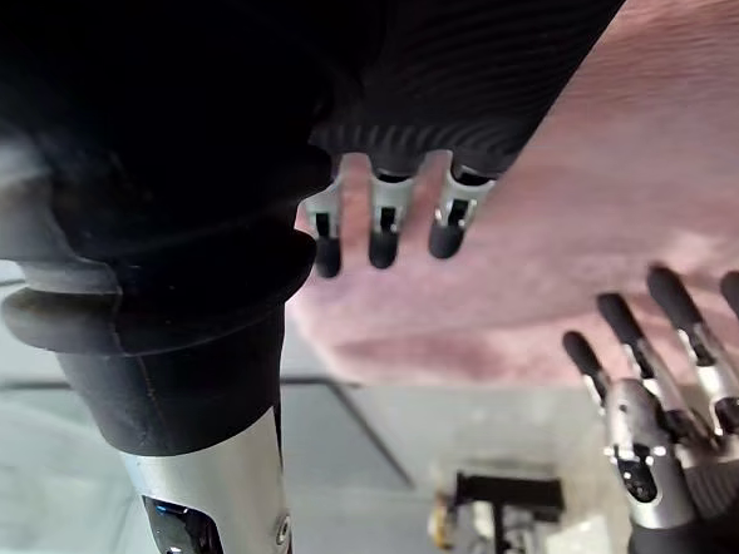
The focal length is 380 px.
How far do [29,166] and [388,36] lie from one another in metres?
0.05

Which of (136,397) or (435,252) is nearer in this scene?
(136,397)

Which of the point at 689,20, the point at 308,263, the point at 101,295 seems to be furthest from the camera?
the point at 689,20

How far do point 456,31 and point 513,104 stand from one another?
27 mm

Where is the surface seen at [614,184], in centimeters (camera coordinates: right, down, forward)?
(12.5, -4.7, 20.2)

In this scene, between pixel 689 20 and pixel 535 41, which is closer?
pixel 535 41

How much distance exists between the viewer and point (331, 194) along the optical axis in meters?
0.16

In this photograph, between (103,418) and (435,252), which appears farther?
(435,252)

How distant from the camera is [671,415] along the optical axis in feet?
0.59

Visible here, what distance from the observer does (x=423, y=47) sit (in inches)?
2.61

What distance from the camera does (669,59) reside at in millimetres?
157

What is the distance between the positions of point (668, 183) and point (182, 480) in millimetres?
244

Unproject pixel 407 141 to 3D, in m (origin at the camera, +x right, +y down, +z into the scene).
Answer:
(0.009, -0.033, 0.096)

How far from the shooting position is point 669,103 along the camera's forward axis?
0.559ft

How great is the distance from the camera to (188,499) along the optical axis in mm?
77

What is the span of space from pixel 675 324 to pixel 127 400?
0.27m

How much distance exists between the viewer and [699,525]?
0.481 ft

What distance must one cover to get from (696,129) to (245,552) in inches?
9.45

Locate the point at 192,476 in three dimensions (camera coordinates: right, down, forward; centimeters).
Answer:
(-3.7, 4.2, 7.5)

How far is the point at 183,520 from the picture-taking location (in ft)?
0.26

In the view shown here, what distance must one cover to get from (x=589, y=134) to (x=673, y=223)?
81mm

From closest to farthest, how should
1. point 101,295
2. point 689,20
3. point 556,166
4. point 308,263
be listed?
1. point 101,295
2. point 308,263
3. point 689,20
4. point 556,166

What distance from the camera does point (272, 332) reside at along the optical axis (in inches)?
2.92
